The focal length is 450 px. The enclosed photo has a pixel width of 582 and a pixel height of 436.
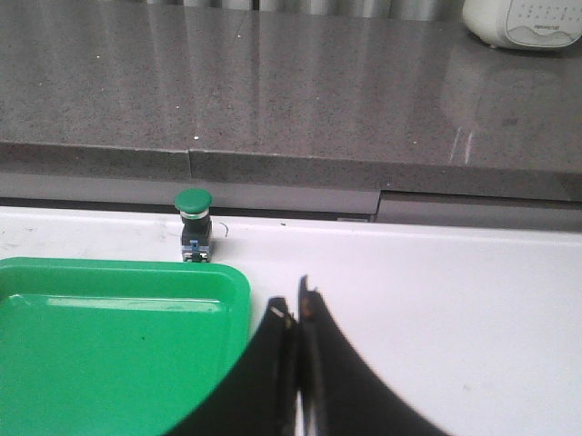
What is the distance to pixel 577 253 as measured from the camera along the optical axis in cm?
53.4

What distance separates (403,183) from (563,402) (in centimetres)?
25.6

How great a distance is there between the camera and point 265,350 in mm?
85

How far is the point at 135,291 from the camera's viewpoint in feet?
1.442

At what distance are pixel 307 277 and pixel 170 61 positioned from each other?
0.436 m

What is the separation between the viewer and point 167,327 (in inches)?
16.37

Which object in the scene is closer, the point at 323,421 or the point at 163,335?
the point at 323,421

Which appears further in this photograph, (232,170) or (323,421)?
(232,170)

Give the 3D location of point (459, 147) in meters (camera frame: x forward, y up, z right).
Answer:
(0.536, 0.071, 0.204)

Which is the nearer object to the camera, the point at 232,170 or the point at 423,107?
the point at 232,170

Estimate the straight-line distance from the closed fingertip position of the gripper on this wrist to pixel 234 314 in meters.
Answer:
0.295

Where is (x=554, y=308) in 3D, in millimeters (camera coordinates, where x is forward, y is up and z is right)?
(463, -103, 273)

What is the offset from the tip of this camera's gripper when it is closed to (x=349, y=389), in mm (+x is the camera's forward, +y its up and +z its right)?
(-44, 3, 7)

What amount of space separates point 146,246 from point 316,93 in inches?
12.66

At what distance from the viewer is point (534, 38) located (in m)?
0.805

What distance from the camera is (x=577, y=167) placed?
51.3 centimetres

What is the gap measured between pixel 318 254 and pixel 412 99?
0.288 meters

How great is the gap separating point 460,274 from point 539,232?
0.147 metres

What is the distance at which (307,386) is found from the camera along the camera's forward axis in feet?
0.287

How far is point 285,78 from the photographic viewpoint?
68.5 centimetres

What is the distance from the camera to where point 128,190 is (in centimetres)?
54.3

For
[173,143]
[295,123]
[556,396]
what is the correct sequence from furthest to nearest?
[295,123], [173,143], [556,396]

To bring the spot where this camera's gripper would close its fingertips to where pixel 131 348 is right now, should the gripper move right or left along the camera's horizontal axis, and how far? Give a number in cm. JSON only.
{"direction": "left", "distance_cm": 14.1}

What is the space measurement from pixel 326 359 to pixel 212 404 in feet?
0.074

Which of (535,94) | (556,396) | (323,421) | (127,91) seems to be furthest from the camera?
(535,94)

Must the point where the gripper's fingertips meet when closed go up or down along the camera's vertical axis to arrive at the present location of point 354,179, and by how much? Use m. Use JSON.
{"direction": "up", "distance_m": 0.064}

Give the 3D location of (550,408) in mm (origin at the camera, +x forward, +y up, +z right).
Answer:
(374, -167, 218)
